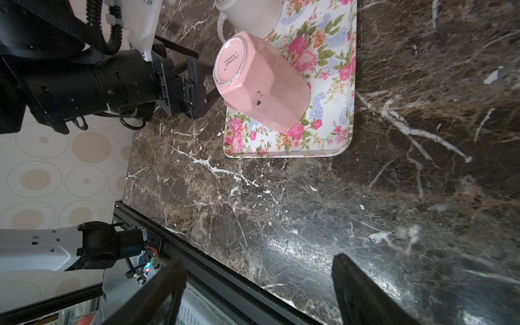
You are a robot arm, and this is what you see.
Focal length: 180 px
A helper must lay a rope straight from the camera to one object. Which requires the shortest rope, the pink mug near <262, 87> or the white mug near <253, 16>?
Answer:
the pink mug
If you cropped rows off the bottom of the photo one at a time, which of the pink mug near <262, 87> or the white mug near <253, 16> would disappear first?
Answer:
the pink mug
